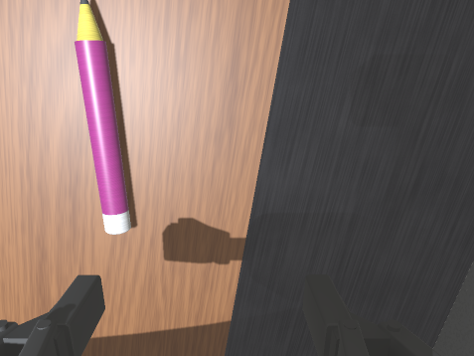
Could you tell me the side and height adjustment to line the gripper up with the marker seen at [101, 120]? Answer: Left: 6.8 centimeters, up: 6.5 centimeters
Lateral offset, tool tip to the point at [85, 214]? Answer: Left: 9.3 centimeters
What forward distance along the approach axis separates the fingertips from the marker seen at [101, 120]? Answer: 8.9 centimeters
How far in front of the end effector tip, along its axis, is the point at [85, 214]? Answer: 10.5 centimeters
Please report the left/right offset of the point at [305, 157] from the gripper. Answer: Right: 6.7 centimeters
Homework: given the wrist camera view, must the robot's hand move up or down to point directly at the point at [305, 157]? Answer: Up
